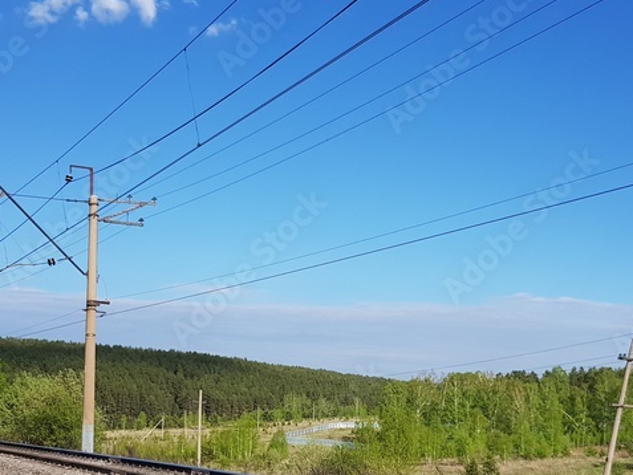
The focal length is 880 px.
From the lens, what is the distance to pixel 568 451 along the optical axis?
174 feet

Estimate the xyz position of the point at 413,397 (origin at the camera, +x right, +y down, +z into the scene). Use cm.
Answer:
(465, 768, 4153)

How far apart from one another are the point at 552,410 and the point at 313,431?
14.6m

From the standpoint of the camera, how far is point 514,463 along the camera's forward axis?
46.3 metres

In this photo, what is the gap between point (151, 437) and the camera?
43.2 m

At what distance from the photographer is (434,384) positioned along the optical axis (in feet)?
146

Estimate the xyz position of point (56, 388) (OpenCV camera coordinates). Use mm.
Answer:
(-12505, 7342, 42961)

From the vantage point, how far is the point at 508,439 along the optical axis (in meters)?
47.2

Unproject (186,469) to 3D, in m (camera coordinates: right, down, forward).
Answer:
(-3.04, 5.46, 20.54)

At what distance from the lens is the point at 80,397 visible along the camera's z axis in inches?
1666

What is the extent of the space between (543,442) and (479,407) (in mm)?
4138

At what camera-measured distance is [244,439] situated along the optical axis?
33.7 meters

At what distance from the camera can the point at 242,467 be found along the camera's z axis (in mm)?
28723

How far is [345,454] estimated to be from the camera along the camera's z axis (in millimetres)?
26819
